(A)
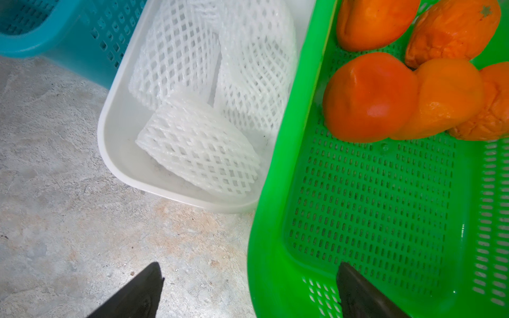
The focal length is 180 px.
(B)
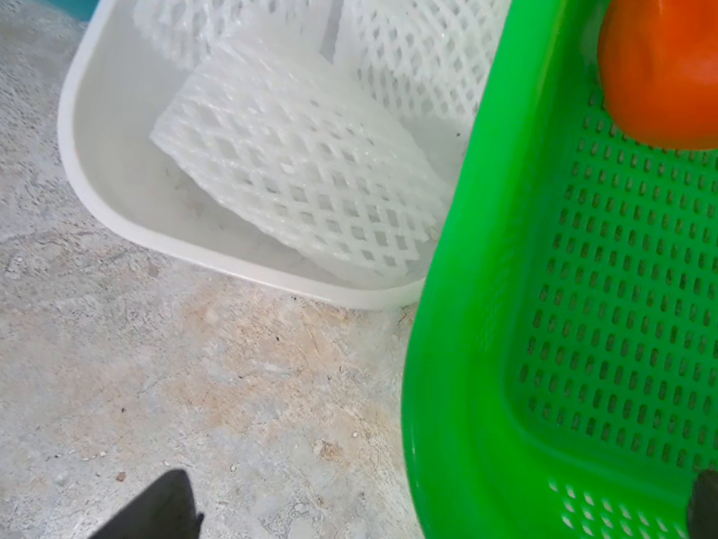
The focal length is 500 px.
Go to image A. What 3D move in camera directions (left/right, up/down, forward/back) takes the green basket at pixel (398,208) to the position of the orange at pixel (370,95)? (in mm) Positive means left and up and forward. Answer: 69, 101, -52
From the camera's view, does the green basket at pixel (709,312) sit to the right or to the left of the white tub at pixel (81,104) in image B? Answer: right
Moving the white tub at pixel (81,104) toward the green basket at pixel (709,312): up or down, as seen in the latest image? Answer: down
